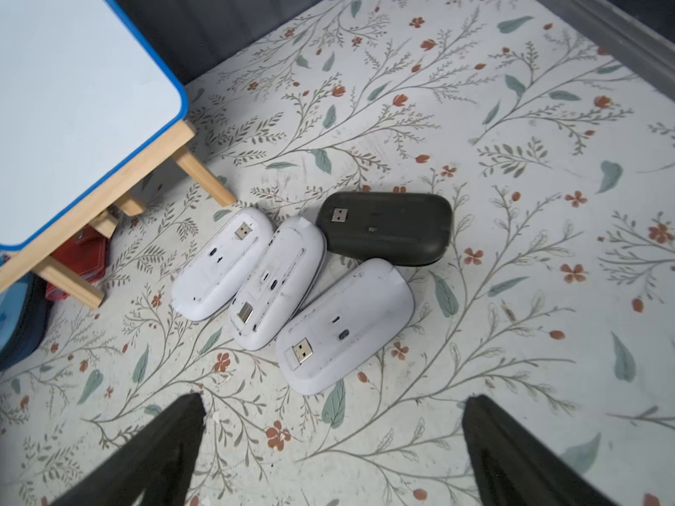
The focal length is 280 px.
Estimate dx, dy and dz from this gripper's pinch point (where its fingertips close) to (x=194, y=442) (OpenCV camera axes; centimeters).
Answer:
(-4.5, 0.7, -0.5)

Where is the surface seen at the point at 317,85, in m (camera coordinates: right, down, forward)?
(-0.024, -0.192, 0.346)

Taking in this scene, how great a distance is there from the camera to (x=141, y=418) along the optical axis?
25.6 cm

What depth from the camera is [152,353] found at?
0.910 ft

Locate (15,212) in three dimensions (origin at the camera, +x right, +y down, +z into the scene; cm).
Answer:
(-26.1, -3.1, 22.7)

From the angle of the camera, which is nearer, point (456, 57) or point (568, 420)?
point (568, 420)

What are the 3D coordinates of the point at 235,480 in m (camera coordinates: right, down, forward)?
(-0.077, 0.160, 0.215)

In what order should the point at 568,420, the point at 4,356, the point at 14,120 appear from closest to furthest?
1. the point at 568,420
2. the point at 14,120
3. the point at 4,356

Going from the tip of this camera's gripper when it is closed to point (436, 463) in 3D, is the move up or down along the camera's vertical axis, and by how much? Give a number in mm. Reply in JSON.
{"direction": "down", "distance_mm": 77}

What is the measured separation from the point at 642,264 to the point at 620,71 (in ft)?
0.541

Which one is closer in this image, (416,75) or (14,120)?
(14,120)

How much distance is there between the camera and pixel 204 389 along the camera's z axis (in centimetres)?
24.9

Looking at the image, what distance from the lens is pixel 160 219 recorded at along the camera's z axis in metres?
0.342

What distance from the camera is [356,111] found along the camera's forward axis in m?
0.313

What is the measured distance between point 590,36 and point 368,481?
1.359ft

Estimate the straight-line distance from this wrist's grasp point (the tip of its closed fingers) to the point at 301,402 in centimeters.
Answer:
14.2

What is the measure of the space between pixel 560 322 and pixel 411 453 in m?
0.129

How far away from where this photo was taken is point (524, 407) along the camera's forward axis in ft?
0.596

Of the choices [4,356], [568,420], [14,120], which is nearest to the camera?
[568,420]

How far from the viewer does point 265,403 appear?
230 millimetres

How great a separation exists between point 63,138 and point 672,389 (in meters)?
0.435

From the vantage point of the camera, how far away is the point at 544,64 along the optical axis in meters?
0.265

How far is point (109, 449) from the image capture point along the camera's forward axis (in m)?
0.255

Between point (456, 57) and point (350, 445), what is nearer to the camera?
point (350, 445)

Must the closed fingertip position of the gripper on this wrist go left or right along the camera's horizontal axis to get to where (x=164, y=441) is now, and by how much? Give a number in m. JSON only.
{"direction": "left", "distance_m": 0.045}

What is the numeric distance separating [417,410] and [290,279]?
0.127 metres

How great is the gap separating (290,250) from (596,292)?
21.9 cm
